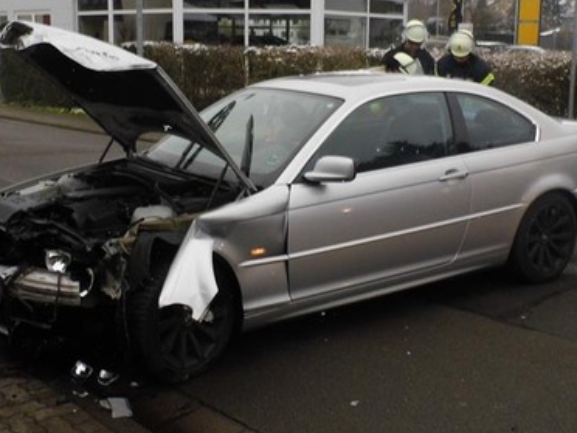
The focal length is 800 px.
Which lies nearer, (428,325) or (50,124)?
(428,325)

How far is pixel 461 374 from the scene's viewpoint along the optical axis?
456 cm

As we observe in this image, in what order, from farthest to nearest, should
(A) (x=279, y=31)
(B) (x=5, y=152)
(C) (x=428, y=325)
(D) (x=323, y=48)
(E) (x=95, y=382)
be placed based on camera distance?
(A) (x=279, y=31) > (D) (x=323, y=48) > (B) (x=5, y=152) > (C) (x=428, y=325) > (E) (x=95, y=382)

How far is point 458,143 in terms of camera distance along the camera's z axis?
18.2ft

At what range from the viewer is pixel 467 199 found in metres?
5.43

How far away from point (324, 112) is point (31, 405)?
244 cm

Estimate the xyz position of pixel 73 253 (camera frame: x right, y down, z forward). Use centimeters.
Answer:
(-111, 19, 416)

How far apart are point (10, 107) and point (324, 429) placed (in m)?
19.6

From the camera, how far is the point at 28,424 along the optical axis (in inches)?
149

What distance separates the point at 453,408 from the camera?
4.16m

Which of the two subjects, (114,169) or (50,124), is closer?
(114,169)

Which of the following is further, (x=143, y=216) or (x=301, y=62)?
(x=301, y=62)

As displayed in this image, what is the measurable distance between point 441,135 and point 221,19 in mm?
19476

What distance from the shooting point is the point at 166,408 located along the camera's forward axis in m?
4.15

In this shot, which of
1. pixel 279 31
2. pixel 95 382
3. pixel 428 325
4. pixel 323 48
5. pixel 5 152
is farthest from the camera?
pixel 279 31

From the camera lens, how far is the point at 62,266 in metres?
4.15

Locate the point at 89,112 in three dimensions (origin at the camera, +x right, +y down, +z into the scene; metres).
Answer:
(-1.35, -0.71, 5.44)

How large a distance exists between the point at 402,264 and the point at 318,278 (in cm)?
70

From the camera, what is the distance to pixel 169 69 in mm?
16846

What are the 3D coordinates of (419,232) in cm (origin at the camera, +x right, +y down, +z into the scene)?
(84, 10, 520)

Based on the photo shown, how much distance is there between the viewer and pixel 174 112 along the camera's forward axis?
4759mm

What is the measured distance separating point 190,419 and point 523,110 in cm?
352

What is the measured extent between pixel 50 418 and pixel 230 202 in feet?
4.90
